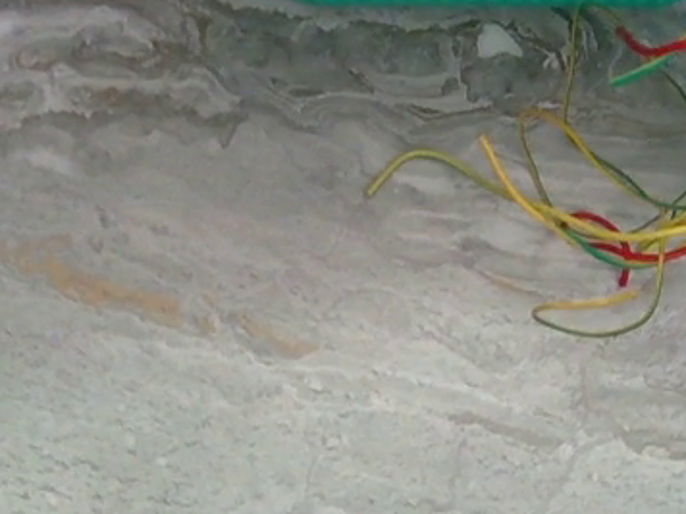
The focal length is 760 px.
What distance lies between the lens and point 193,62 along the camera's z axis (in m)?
0.312

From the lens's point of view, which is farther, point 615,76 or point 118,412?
point 615,76

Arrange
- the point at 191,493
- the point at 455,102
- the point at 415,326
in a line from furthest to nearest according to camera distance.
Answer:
the point at 455,102
the point at 415,326
the point at 191,493

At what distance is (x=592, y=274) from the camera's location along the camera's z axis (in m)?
0.322

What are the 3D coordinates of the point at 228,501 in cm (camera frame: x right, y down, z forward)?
(-4.1, 8.6, 27.8)

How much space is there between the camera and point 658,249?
1.041ft

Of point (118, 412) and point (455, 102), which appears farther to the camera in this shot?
point (455, 102)

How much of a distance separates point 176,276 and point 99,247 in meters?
0.031

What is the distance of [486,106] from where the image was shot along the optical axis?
0.332 metres

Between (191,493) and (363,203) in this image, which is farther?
(363,203)

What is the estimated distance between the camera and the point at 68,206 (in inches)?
11.43

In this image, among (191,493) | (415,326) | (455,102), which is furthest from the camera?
(455,102)

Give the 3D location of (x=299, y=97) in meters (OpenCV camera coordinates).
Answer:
(-0.018, -0.068, 0.317)

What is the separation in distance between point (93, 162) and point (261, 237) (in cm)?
7.2

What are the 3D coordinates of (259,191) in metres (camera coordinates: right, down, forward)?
(-0.034, -0.027, 0.305)

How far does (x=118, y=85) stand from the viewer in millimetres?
304

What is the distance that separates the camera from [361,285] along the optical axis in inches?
11.96

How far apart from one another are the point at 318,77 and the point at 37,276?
138 millimetres

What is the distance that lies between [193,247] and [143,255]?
0.063ft

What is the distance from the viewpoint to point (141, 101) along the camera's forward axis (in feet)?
0.999

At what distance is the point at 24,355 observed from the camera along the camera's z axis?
0.907 feet

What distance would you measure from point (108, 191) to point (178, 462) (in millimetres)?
105

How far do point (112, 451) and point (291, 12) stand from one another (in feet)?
0.631
